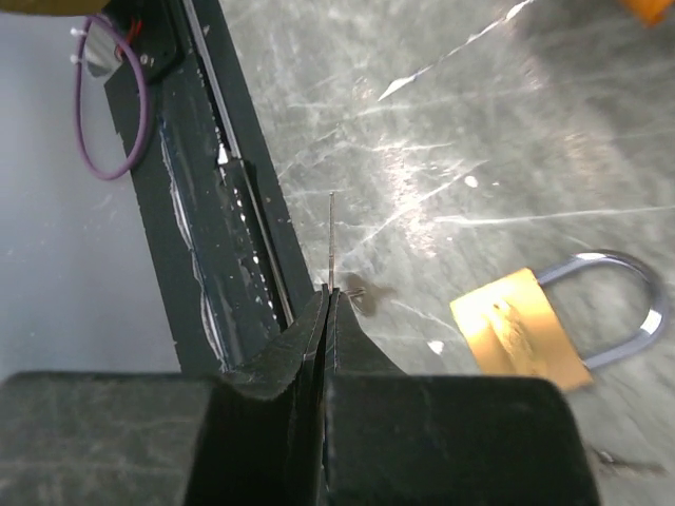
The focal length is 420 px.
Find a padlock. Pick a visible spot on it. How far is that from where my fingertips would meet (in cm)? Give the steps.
Where the fingertips would meet: at (330, 302), depth: about 14.9 cm
Padlock: at (507, 320), depth: about 22.9 cm
Forward = object depth - fingertip depth = 22.9 - 14.9 = 8.0 cm
Right of the fingertips: about 9.6 cm
Down from the fingertips: about 2.0 cm
Straight-line distance = sqrt(forward^2 + right^2 + down^2) = sqrt(8.0^2 + 9.6^2 + 2.0^2) = 12.7 cm
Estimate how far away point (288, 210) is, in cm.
32.5
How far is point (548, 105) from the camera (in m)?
0.239
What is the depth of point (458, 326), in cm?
25.8
